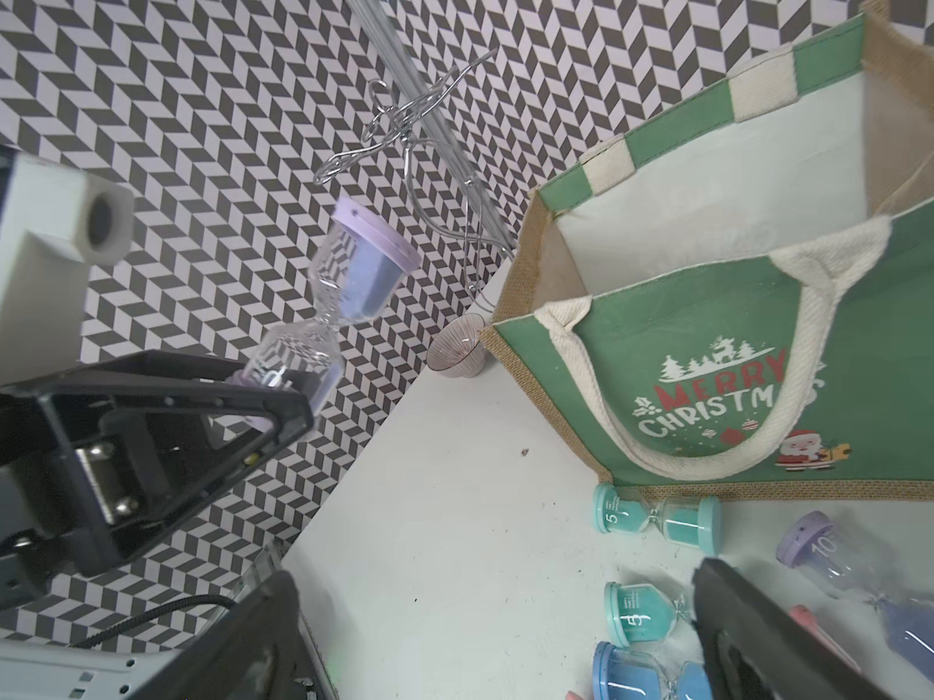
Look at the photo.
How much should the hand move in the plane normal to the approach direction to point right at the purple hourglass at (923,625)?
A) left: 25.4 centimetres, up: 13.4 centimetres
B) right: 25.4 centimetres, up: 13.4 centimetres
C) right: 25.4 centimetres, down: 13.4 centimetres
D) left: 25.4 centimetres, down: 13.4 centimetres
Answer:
C) right: 25.4 centimetres, down: 13.4 centimetres
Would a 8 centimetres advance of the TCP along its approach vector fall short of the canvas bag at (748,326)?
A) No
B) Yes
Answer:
B) Yes
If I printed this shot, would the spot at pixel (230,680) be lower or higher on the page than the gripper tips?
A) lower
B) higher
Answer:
A) lower
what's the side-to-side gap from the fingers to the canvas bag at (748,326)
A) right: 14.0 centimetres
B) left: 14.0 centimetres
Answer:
A) right: 14.0 centimetres
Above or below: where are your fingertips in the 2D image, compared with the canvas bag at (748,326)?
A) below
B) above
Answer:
A) below
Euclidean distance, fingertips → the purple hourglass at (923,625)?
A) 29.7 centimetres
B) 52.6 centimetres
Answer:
A) 29.7 centimetres
